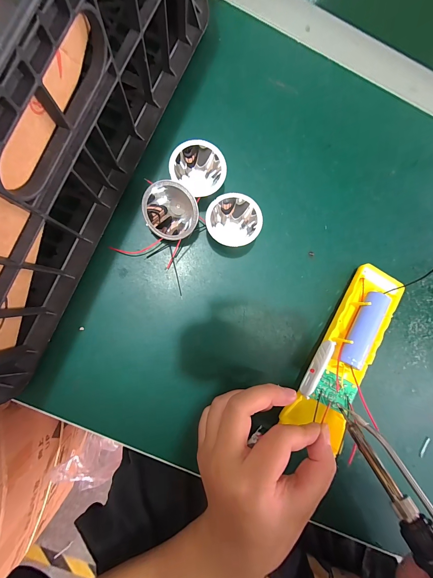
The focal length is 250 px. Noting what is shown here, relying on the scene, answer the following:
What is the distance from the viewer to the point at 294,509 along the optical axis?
165mm

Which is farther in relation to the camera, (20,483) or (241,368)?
(20,483)

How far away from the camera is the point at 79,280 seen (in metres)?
0.204

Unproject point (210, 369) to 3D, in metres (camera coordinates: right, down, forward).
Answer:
(-0.005, 0.072, 0.223)

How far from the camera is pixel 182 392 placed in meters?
0.220

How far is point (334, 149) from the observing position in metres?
0.237

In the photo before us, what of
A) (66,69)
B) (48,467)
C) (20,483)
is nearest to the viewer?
(66,69)

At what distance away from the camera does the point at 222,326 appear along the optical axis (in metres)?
0.226

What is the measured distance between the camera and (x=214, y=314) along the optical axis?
0.736ft

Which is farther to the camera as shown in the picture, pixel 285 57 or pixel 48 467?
pixel 48 467

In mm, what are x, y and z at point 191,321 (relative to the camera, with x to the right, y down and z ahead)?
(-23, 29, 221)

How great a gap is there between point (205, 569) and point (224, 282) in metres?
0.216

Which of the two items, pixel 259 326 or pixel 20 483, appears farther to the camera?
pixel 20 483

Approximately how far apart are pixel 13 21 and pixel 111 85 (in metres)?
0.081

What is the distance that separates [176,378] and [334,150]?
25.8 cm

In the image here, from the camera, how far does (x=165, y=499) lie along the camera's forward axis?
0.277m

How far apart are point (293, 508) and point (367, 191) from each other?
269 millimetres

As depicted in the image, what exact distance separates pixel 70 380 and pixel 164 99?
0.829ft

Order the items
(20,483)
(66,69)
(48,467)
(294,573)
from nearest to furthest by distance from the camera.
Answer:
(66,69) → (294,573) → (20,483) → (48,467)

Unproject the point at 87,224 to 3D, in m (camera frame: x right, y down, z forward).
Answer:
(-0.106, -0.053, 0.205)

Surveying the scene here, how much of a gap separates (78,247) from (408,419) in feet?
1.101

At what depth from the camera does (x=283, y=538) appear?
162 mm

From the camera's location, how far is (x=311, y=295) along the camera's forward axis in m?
0.232
